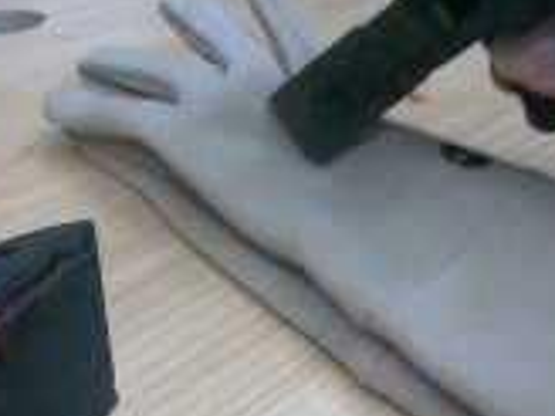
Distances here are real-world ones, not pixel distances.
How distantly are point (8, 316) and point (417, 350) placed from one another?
0.11 m

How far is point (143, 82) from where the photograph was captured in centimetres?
26.6

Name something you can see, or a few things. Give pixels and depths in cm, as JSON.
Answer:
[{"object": "glove", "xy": [445, 279], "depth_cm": 18.0}]

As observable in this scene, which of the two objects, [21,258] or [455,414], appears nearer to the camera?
[21,258]

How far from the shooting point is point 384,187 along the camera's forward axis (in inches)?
8.05

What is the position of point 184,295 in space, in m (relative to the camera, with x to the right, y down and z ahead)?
(-0.026, 0.026, 0.220)

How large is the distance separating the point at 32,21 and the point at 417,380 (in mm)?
365

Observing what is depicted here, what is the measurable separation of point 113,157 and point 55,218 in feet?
0.11

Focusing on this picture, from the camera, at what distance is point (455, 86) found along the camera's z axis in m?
0.35

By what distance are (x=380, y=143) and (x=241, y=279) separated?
0.187 ft

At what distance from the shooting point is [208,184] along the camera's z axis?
0.753ft

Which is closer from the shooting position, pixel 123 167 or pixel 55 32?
pixel 123 167

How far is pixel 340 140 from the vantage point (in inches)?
8.15

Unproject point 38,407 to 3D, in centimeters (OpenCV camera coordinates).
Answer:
(-2.4, 2.1, 8.0)

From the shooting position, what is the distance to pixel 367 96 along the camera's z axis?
0.20 m

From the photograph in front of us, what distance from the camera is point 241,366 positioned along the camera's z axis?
0.629 feet

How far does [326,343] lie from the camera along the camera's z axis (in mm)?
194
